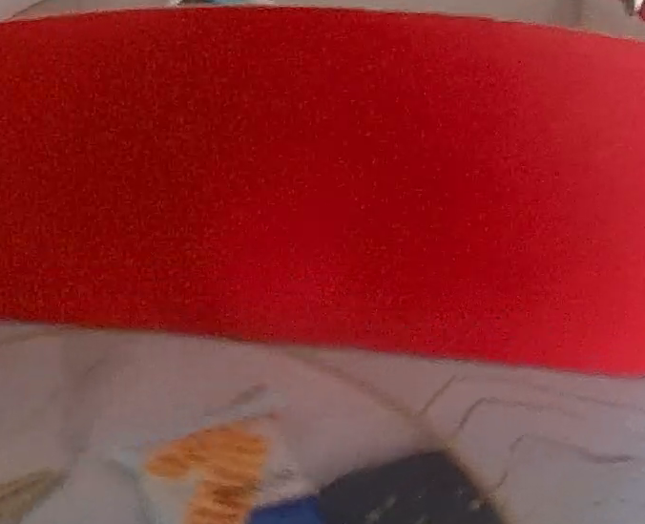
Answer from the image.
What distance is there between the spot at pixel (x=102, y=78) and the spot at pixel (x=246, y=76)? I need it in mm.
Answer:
39 mm or so.
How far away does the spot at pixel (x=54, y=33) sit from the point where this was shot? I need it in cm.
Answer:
Its depth is about 17.2 cm.
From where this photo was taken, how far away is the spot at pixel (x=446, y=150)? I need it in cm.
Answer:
That's 17.9 cm.
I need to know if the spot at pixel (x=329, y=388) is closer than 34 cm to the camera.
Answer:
Yes.
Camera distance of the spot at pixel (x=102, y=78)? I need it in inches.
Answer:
The depth is 7.1 in.
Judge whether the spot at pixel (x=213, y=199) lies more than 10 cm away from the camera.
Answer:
Yes.
